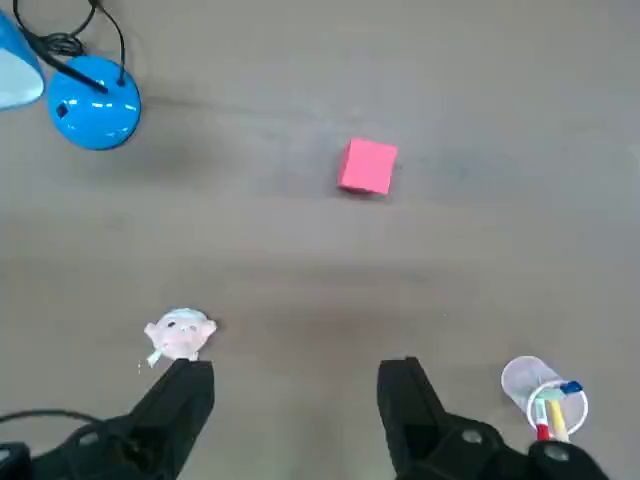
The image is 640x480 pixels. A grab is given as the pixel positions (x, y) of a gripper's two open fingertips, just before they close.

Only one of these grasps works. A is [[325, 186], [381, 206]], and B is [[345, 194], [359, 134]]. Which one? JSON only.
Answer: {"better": "B", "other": "slips"}

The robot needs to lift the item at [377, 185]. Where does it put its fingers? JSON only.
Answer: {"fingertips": [[338, 161], [395, 174]]}

